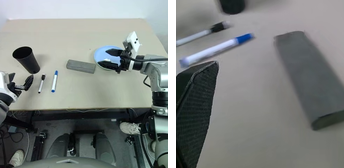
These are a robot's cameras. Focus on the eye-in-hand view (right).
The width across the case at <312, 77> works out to 5.6cm.
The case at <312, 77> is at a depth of 26.5cm.
